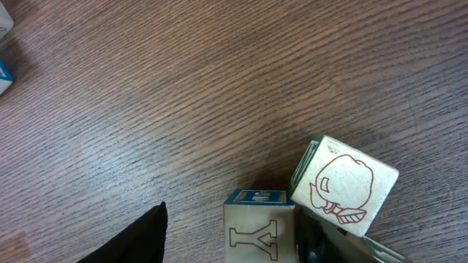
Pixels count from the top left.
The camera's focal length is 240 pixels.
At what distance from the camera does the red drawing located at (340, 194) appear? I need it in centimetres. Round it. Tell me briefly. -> The distance between the lens and the red drawing located at (340, 194) is 9cm.
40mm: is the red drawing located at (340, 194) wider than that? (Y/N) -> N.
